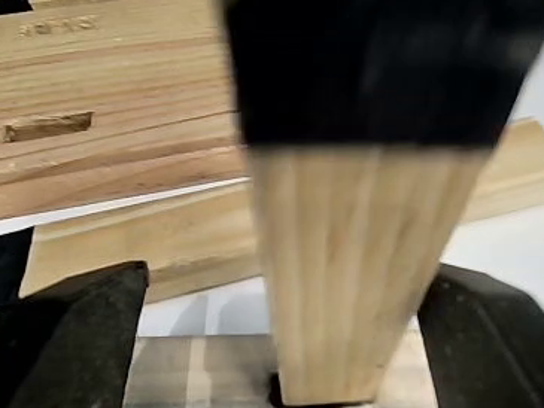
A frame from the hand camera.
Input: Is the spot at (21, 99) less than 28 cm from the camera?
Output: Yes
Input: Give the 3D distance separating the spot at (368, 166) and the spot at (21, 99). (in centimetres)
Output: The spot at (21, 99) lies at a distance from the spot at (368, 166) of about 20.3 cm.
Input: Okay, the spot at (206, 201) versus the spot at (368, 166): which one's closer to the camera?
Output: The nearer to the camera, of the spot at (206, 201) and the spot at (368, 166), is the spot at (368, 166).
